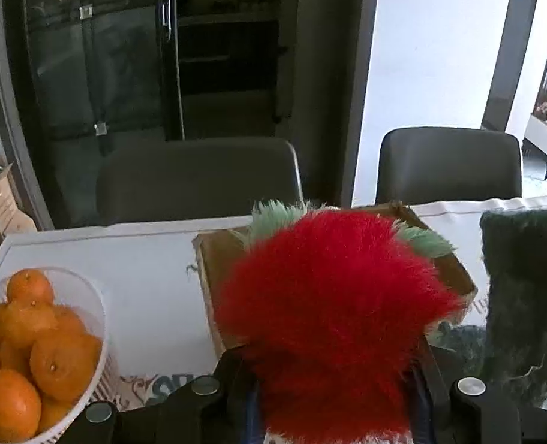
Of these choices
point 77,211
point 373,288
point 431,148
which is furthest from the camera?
point 77,211

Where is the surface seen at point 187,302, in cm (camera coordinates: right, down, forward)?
(-12.0, 10.9, 48.7)

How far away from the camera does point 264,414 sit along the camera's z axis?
0.088 metres

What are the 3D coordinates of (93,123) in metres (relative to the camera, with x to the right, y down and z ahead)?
(-0.792, -0.416, 1.420)

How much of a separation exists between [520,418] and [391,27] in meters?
1.418

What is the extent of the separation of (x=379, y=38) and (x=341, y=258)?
1.366 metres

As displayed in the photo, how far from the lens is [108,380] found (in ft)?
1.146

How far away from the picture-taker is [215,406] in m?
0.078

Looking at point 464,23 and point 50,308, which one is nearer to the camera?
point 50,308

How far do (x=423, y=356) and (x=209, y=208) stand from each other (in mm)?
573

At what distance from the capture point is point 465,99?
138.7 centimetres

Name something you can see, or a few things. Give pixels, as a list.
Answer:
- green fringe (277,219)

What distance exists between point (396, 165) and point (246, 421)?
0.667 metres

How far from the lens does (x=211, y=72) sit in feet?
9.820

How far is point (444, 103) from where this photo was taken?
139.8 cm

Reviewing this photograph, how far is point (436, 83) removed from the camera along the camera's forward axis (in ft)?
4.391

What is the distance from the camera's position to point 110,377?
359mm

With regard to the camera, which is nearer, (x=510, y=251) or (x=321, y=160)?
(x=510, y=251)
